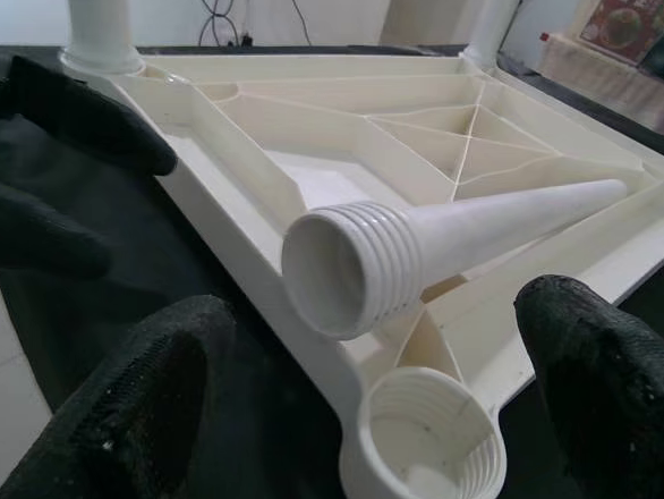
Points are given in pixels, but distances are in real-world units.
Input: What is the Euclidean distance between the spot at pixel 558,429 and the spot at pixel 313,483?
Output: About 0.120 m.
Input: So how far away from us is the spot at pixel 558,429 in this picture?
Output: 0.081 m, roughly.
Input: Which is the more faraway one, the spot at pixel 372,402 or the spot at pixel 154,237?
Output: It's the spot at pixel 154,237.
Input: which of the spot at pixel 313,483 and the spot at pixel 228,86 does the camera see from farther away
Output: The spot at pixel 228,86, it's more distant.
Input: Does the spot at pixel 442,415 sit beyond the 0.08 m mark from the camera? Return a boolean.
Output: True
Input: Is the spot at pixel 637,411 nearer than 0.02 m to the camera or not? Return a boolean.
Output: False
